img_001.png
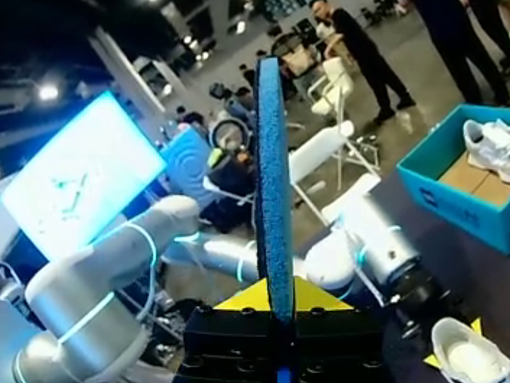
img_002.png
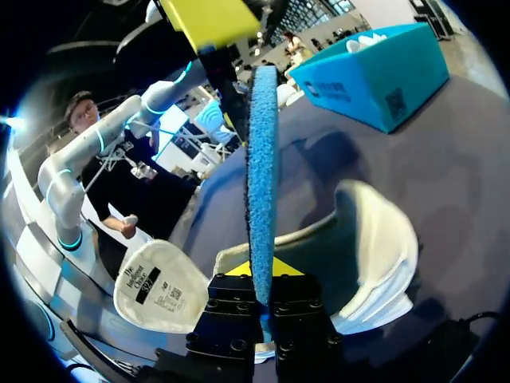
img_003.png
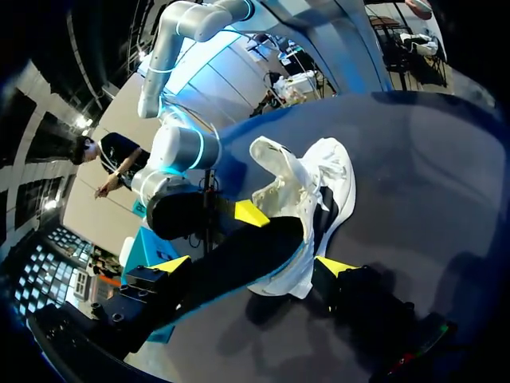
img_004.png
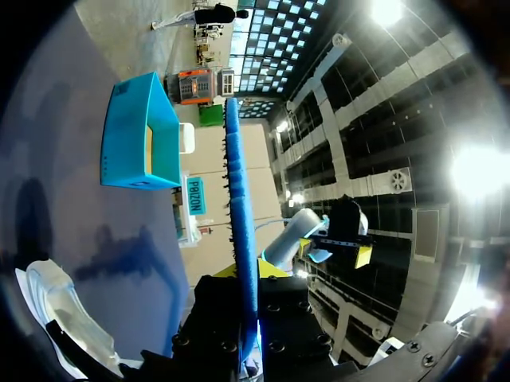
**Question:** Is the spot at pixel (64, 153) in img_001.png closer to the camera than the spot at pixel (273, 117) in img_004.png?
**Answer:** Yes.

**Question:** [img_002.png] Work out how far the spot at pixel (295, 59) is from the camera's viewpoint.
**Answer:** Approx. 2.01 metres.

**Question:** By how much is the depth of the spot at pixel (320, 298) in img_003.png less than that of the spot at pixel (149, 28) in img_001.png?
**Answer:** 5.40 metres.

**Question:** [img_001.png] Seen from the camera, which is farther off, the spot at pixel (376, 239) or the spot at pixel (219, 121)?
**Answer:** The spot at pixel (219, 121).

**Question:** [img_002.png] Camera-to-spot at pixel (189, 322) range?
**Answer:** Approx. 0.11 metres.

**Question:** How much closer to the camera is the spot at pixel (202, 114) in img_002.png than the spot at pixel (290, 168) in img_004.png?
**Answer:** 4.83 metres.

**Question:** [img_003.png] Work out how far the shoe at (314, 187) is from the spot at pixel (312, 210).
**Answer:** Approx. 0.03 metres.

